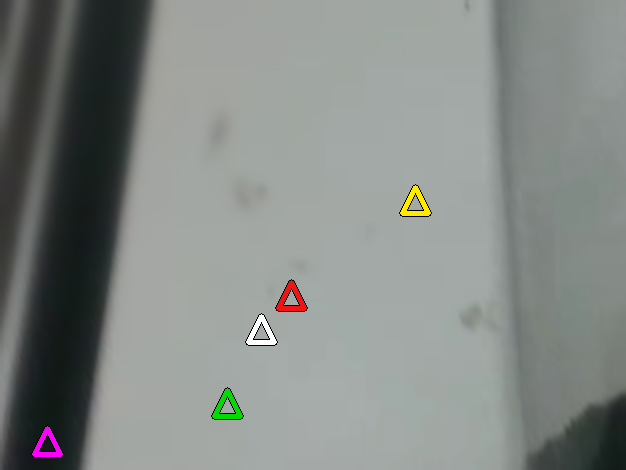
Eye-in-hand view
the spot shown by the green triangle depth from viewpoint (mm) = 481
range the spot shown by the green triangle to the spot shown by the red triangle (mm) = 41
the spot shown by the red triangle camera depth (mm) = 489
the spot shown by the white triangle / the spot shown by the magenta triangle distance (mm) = 160
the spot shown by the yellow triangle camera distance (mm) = 479
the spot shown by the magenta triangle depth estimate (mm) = 611
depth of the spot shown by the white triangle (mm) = 489
